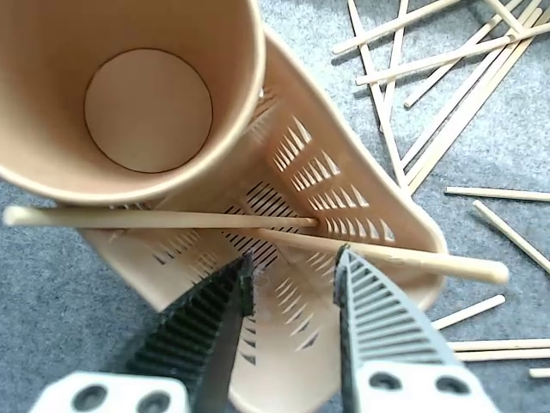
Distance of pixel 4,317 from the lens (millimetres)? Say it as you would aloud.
two hundred fifty-nine millimetres
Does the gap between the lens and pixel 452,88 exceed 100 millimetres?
yes
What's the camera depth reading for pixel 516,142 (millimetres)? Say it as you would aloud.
two hundred seventy millimetres
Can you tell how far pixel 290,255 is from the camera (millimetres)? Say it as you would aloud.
two hundred forty-seven millimetres
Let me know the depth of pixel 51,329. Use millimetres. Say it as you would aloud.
two hundred fifty-nine millimetres
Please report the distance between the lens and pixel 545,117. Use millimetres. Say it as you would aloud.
two hundred seventy-one millimetres
